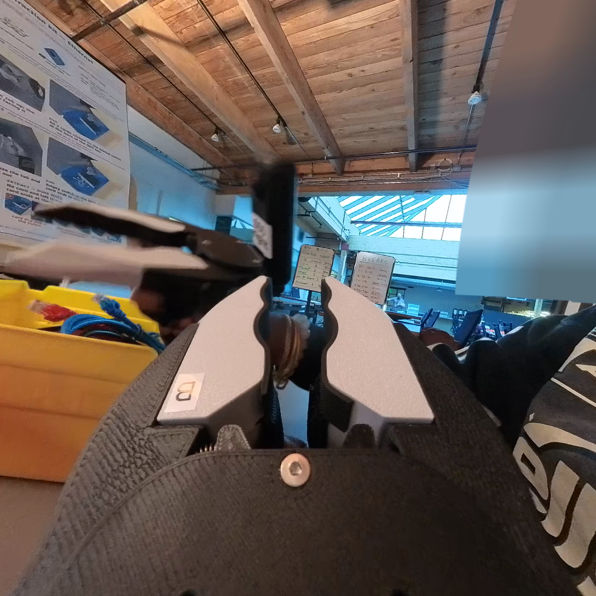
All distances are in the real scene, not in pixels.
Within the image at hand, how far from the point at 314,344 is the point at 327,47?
3.569 m

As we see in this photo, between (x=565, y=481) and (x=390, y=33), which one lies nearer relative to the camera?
(x=565, y=481)

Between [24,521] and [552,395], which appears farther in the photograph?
[552,395]

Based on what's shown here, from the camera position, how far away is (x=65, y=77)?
48.0 cm

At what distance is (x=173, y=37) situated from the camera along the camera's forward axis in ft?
9.032

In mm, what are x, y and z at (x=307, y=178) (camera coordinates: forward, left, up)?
(4907, -192, 2342)

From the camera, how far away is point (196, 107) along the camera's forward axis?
12.792 ft

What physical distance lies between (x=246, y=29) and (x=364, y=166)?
2.611 metres

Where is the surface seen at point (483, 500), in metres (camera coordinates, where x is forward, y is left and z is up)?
(0.048, -0.036, -0.039)

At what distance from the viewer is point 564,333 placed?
25.1 centimetres

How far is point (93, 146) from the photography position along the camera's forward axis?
504 millimetres

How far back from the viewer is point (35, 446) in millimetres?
161

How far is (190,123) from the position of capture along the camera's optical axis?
430.6cm

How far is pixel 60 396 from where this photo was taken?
0.524ft

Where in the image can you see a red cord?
(56, 312)

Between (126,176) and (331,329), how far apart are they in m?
0.669

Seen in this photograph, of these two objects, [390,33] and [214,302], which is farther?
[390,33]

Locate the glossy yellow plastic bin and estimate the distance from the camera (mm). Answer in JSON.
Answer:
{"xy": [64, 354], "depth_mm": 157}

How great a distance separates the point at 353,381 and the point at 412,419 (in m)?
0.017
